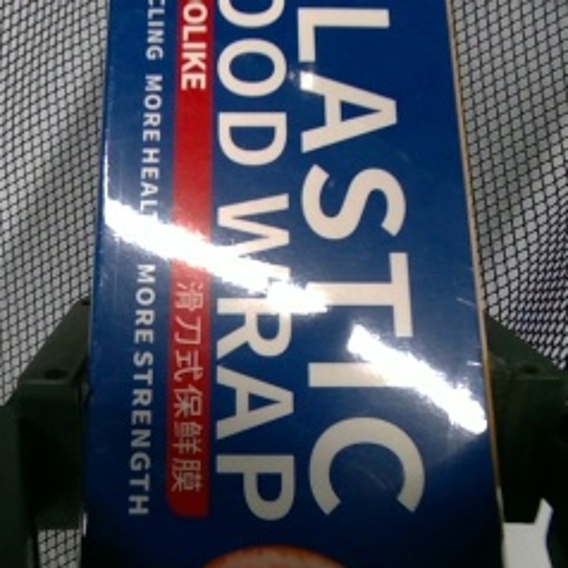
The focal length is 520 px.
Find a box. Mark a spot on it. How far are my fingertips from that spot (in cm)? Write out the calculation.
Where the fingertips would meet: pixel (264, 316), depth ≈ 11.2 cm
Box: pixel (289, 421), depth ≈ 6.7 cm
Ahead = object depth − fingertip depth = 6.7 − 11.2 = -4.5 cm
Right of the fingertips ≈ 0.0 cm
Down from the fingertips ≈ 1.1 cm
Distance = √(ahead² + right² + down²) = √((-4.5)² + 0.0² + 1.1²) = 4.6 cm
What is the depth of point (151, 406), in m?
0.067
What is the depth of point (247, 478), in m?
0.065
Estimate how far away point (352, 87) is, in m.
0.074
